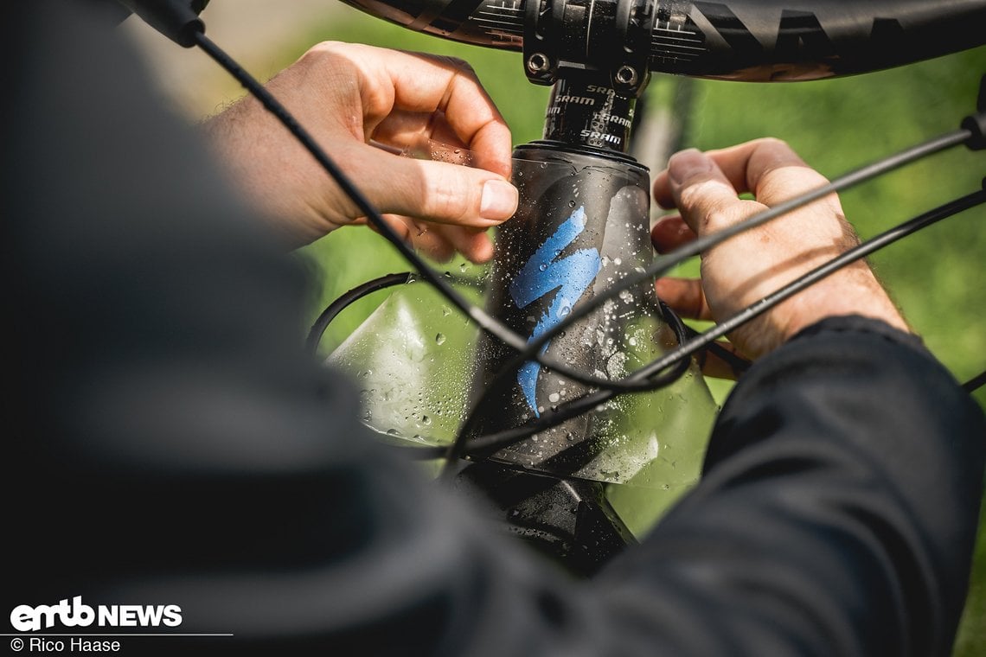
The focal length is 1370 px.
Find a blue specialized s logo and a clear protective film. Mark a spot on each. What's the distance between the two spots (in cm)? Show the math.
Blue specialized s logo: at (549, 282), depth ≈ 52.1 cm
Clear protective film: at (603, 344), depth ≈ 52.1 cm
Difference across the image ≈ 3.1 cm
Depth difference = 52.1 − 52.1 = 0.0 cm
Straight-line distance = √(difference across the image² + depth difference²) = √(3.1² + 0.0²) = 3.1 cm
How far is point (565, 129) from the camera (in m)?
0.534
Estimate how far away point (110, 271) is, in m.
0.336
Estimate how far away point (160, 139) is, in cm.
35.0
